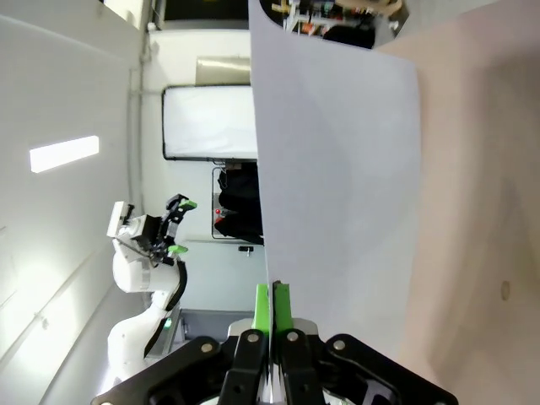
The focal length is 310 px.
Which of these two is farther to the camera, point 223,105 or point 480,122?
point 223,105

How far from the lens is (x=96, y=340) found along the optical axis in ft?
8.921

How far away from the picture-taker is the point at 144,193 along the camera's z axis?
4.282m

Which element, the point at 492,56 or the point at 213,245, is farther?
the point at 213,245

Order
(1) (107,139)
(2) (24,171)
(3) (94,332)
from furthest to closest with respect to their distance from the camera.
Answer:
(1) (107,139) > (3) (94,332) > (2) (24,171)

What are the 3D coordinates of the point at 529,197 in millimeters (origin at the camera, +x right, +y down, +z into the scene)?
(191, -11, 164)

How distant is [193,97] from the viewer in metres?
3.806

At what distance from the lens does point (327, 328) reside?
18.6 cm

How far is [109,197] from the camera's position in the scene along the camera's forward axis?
10.648ft

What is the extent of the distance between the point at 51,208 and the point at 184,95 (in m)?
2.407

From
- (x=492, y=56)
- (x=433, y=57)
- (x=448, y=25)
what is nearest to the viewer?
(x=492, y=56)

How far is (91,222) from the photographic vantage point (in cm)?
282.5

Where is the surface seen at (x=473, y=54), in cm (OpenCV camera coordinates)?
(19.1, -14.8, 21.1)

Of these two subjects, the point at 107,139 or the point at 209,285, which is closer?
the point at 107,139

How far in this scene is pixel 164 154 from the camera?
4067 millimetres

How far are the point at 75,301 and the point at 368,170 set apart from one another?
307.1 cm

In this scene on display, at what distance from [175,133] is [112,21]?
178.2cm

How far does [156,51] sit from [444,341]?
4.598m

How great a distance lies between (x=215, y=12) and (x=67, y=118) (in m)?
2.673

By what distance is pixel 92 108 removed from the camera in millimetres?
2651

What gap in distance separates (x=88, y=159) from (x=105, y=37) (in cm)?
135.7

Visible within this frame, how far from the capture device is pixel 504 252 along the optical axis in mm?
190

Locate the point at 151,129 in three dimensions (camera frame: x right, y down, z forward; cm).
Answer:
(-171.4, -118.9, 402.8)
